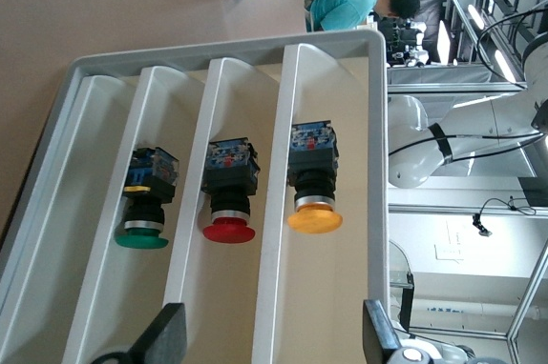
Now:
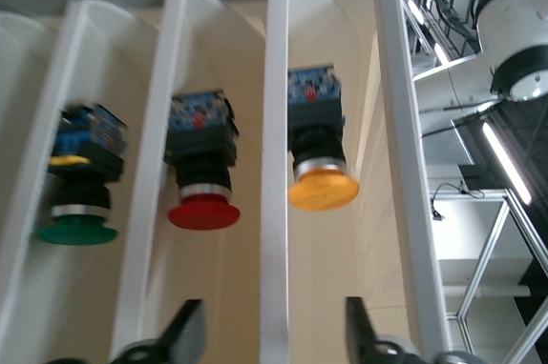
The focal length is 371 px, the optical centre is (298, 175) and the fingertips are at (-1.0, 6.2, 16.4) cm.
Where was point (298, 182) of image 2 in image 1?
[296, 212]
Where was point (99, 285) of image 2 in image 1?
[154, 279]
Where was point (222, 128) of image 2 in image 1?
[244, 167]
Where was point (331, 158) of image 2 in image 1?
[321, 196]
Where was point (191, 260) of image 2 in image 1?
[220, 265]
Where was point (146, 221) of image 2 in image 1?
[186, 236]
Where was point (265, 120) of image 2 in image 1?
[271, 167]
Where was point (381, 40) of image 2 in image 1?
[369, 98]
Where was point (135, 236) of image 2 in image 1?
[177, 247]
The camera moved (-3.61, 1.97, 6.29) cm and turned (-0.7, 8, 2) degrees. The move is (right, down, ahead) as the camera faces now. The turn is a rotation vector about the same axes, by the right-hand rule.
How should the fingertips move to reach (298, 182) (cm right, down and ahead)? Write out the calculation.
Same point in image 1: (296, 212)
Lens distortion: small
With the camera's turn undone = (296, 212) rotated by (0.7, -8, -2) degrees = (245, 209)
Shift in x = 245 - 298 = -53 px
Pixels from centre = 245 - 298 = -53 px
Depth = (focal length * move right - pixels from centre * move ahead) / shift = (371 * (-3.61) - (-53) * 6.29) / (-53) = (-1339.31 - (-333.37)) / (-53) = -1005.94 / (-53) = 19.0 cm
Right of the camera = (x - centre x) * depth / focal length = (298 - 298) * 19.0 / 371 = 0.0 cm
Down from the camera = (y - centre y) * depth / focal length = (182 - 175) * 19.0 / 371 = 0.4 cm
From the fingertips = (right, down, depth) - fingertips = (0.0, 0.4, 19.0) - (-1.0, 6.2, 16.4) = (1.0, -5.8, 2.6) cm
Between the fingers? no
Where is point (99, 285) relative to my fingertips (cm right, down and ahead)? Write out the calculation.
Same point in image 1: (154, 279)
Lens distortion: small
With the camera's turn undone = (154, 279) rotated by (0.7, -8, -2) degrees = (95, 287)
Shift in x = 95 - 99 = -4 px, too small to triangulate
Depth by eye ≈ 22.7 cm
Right of the camera = (x - centre x) * depth / focal length = (99 - 298) * 22.7 / 371 = -12.2 cm
Down from the camera = (y - centre y) * depth / focal length = (285 - 175) * 22.7 / 371 = 6.7 cm
From the fingertips = (right, down, depth) - fingertips = (-12.2, 6.7, 22.7) - (-1.0, 6.2, 16.4) = (-11.2, 0.5, 6.3) cm
Between the fingers? no
